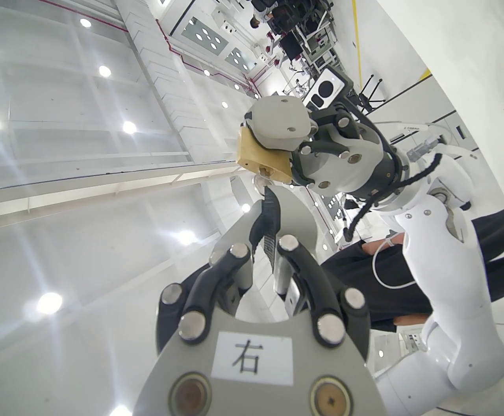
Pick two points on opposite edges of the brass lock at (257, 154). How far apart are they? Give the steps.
Physical size ~ 5.8 cm
Endpoints: (237, 142), (291, 176)
Size in pixels = sqrt((291 - 237)**2 + (176 - 142)**2) = 64 px
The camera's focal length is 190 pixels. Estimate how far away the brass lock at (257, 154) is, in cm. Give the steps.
Depth = focal length * physical size / size in pixels = 190 * 5.8 / 64 = 17.2 cm
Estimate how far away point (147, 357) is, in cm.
220.4
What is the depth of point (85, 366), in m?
1.809
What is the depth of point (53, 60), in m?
2.887
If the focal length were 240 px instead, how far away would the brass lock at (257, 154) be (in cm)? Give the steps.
Depth = focal length * physical size / size in pixels = 240 * 5.8 / 64 = 21.8 cm
